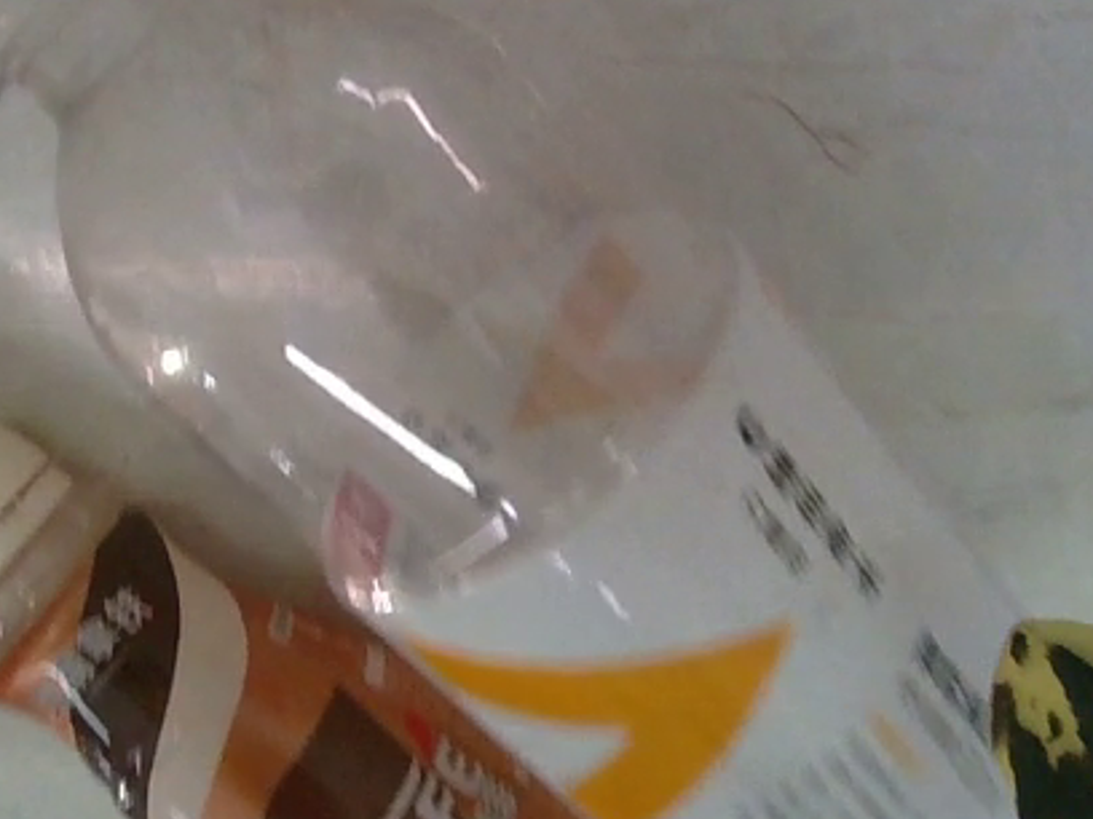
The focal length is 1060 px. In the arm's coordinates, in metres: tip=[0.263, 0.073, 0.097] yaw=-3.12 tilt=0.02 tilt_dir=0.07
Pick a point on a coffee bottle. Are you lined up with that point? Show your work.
Coffee bottle: at (290, 748)
Going straight down, the gripper lands at: (469, 551)
Offset right in the image ~ -0.029 m
Offset up in the image ~ -0.064 m
Image right, in the arm's axes = (cos(yaw), sin(yaw)) = (cos(-3.12), sin(-3.12)) = (-1.000, -0.022)
Image up, in the arm's axes = (-sin(yaw), cos(yaw)) = (0.022, -1.000)
Move = offset right * image right + offset up * image up = -0.029 * (-1.000, -0.022) + (-0.064) * (0.022, -1.000) = (0.028, 0.065) m
Target = tip + move = (0.263, 0.073) + (0.028, 0.065) = (0.291, 0.138) m
Distance to move = sqrt(0.028**2 + 0.065**2) = 0.071 m
Lined up (within 0.02 m)? 0.071 >= 0.02, so no
